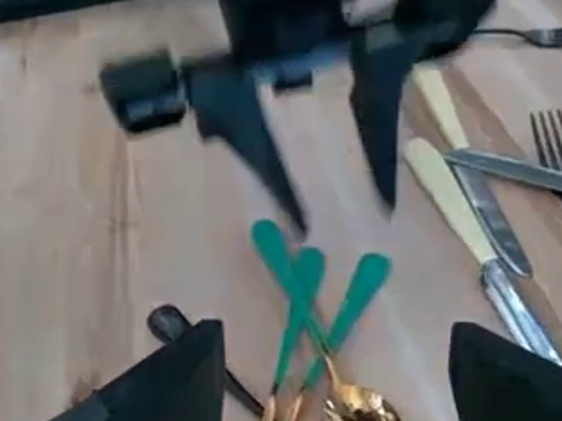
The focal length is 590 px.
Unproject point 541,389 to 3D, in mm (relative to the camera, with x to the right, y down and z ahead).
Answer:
(34, 24, 75)

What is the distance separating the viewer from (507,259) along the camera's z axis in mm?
325

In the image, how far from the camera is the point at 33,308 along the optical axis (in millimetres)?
336

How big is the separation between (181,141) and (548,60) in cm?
29.0

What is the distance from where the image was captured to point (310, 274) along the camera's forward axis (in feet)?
1.092

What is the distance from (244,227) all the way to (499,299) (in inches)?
6.13

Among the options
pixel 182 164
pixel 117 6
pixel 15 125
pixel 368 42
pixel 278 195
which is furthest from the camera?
pixel 117 6

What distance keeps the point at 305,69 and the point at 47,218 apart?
214 mm

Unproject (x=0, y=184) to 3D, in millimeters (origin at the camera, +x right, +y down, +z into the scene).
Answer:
(-198, -18, 417)

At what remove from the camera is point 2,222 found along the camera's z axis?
390 millimetres

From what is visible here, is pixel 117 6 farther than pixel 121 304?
Yes

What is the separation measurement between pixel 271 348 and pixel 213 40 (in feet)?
1.053

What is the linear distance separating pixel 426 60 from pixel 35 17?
452 millimetres

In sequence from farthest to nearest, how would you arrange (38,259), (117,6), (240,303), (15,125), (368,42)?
(117,6) > (15,125) > (38,259) > (240,303) > (368,42)

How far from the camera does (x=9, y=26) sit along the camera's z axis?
0.581 m

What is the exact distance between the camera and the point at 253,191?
0.387m

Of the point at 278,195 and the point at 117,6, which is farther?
the point at 117,6

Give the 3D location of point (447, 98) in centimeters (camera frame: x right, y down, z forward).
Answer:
(12.0, -8.1, 42.6)

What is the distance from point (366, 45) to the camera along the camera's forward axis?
26.1 centimetres

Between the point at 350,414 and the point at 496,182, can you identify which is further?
the point at 496,182

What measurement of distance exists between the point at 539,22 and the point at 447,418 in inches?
14.62

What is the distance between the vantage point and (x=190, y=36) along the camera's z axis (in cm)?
53.7

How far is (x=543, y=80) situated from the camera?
44.2cm
